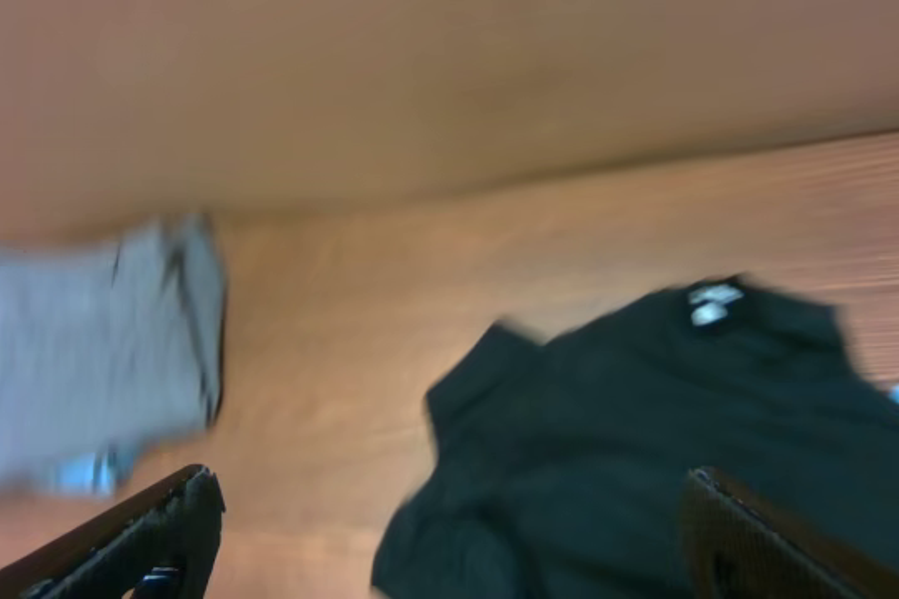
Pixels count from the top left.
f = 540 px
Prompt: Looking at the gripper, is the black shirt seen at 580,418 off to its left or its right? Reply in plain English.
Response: Measured against the claw, the black shirt seen at 580,418 lies right.

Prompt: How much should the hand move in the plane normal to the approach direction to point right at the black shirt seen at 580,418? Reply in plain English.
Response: To line the gripper up with the black shirt seen at 580,418 in its own frame, it should move 4.7 in right and 9.4 in down.

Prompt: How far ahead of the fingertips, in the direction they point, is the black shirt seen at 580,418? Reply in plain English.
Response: The axial distance from the jaws to the black shirt seen at 580,418 is 13.3 in.

